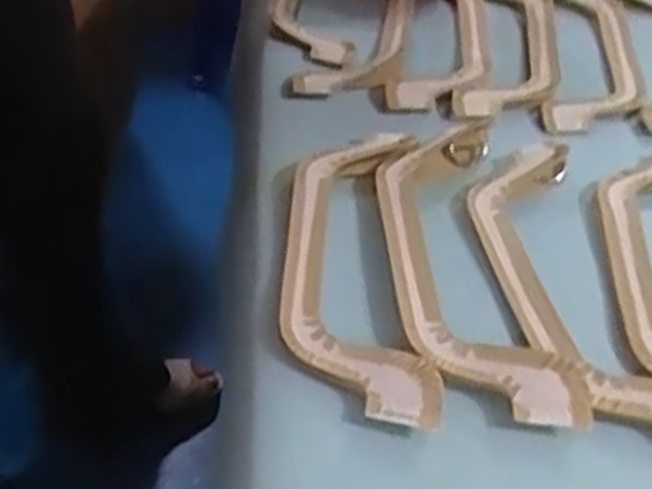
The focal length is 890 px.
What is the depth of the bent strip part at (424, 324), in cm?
53.6
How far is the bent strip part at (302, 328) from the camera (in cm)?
53.4
